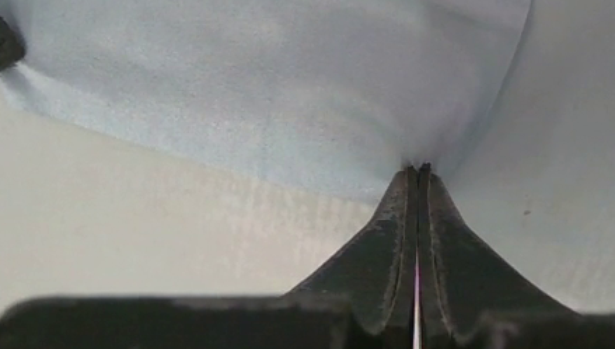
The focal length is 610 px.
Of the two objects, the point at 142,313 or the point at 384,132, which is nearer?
the point at 142,313

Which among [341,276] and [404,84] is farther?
[404,84]

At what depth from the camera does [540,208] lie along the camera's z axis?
14.3 cm

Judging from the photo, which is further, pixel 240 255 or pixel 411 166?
pixel 240 255

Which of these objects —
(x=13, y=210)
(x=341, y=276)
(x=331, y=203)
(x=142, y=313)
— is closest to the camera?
(x=142, y=313)

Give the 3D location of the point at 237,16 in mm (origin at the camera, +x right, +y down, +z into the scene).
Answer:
(-17, -40, 155)

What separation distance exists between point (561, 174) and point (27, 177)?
151mm

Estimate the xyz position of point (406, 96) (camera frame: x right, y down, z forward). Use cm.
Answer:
(2.4, -1.9, 14.6)

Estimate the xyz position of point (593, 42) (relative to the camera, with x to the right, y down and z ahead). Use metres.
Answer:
(0.064, -0.030, 0.126)

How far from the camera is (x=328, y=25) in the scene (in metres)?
0.147

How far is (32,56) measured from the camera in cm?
18.0

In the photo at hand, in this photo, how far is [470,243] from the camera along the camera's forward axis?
0.098 meters

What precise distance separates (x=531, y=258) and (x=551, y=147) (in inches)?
1.17

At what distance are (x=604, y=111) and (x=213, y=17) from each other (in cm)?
9.9

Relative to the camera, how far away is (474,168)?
145 millimetres

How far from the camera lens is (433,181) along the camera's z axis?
0.135 metres

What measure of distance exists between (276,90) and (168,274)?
0.217ft

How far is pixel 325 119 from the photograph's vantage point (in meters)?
0.155

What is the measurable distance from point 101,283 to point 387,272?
0.132 meters

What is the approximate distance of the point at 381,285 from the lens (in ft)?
0.271

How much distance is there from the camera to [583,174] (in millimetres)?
136

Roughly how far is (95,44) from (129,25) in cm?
1.2

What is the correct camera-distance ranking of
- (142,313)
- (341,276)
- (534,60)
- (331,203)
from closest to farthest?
(142,313) → (341,276) → (534,60) → (331,203)
